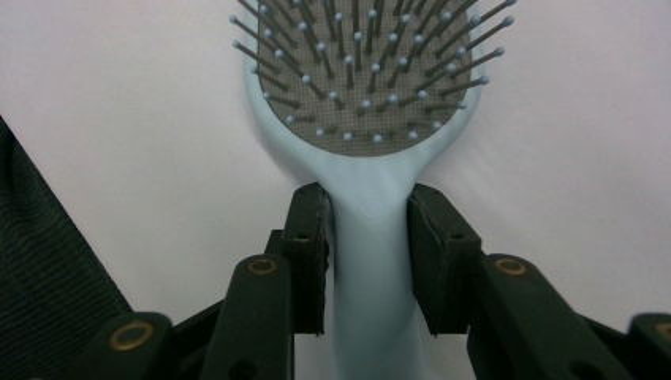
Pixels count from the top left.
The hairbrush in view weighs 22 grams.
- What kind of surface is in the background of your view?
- It is a plain, whitish surface.
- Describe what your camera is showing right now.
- A light-blue hairbrush with ball-tipped bristles sits between my two black gripper fingers, with a plain whitish surface behind it and dark fabric at the left edge.
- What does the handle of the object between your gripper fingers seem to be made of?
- Smooth plastic
- Give the depth of the spot at pixel (496, 155) relative to the camera. Give it in centimeters. Reply in plain English.
- 13.6 centimetres, roughly.
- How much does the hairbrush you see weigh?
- 22 grams
- Estimate how far from the lens the hairbrush @ (364, 95) is. Give it in centimeters. Reply in plain English.
- It's roughly 9.2 centimetres from the lens.
- So how far is the hairbrush @ (364, 95) from the spot at pixel (285, 250)? Give it in centimeters. Reply in plain English.
- The distance is about 4.6 centimetres.
